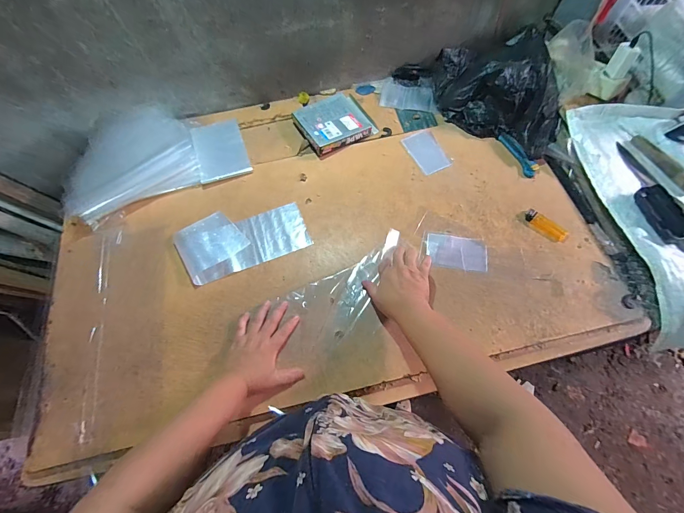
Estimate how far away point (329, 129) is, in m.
0.710
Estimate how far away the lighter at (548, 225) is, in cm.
59.8
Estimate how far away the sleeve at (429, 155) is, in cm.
69.6
